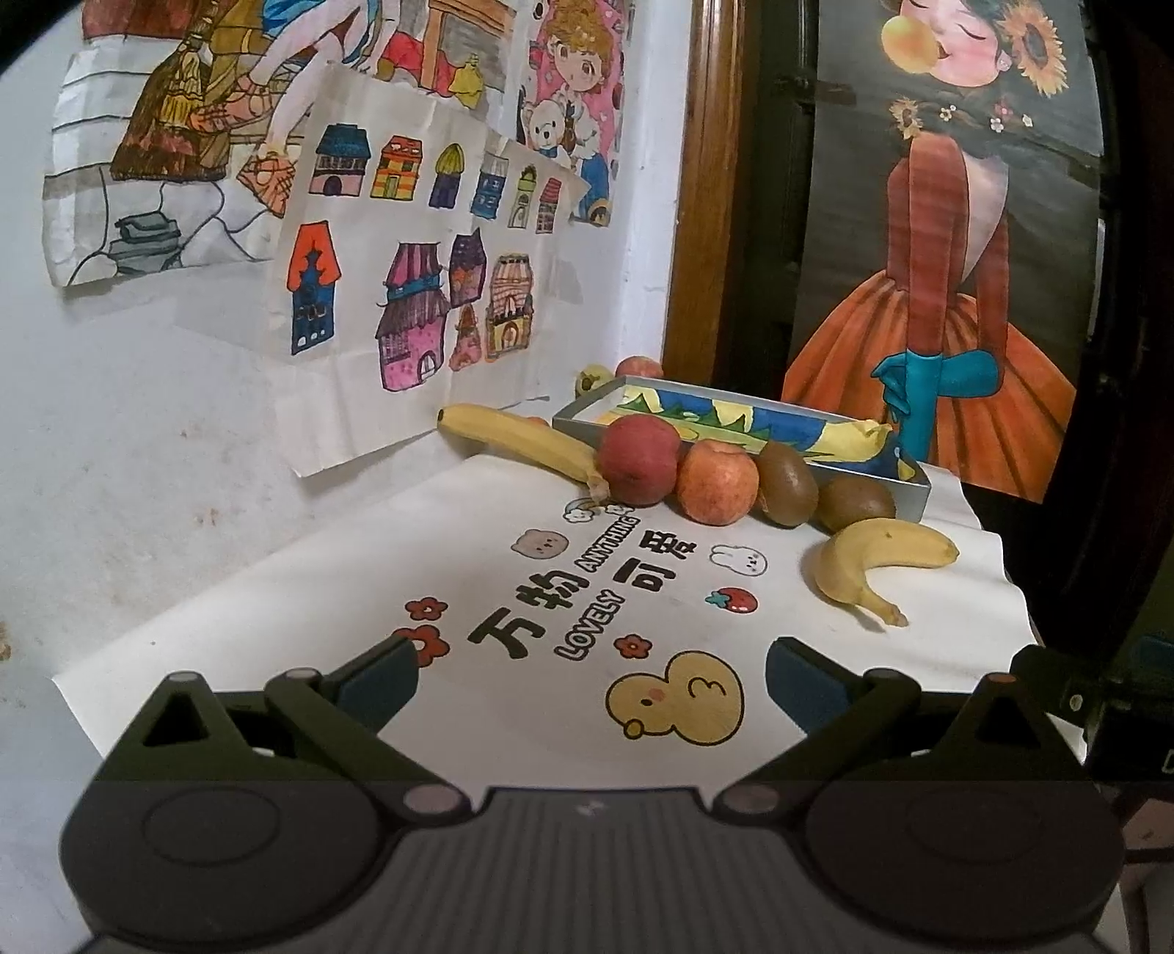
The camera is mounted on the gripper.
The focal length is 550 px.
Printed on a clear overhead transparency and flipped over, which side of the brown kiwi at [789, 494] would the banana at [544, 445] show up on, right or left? right
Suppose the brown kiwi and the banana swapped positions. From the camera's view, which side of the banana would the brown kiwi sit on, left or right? left
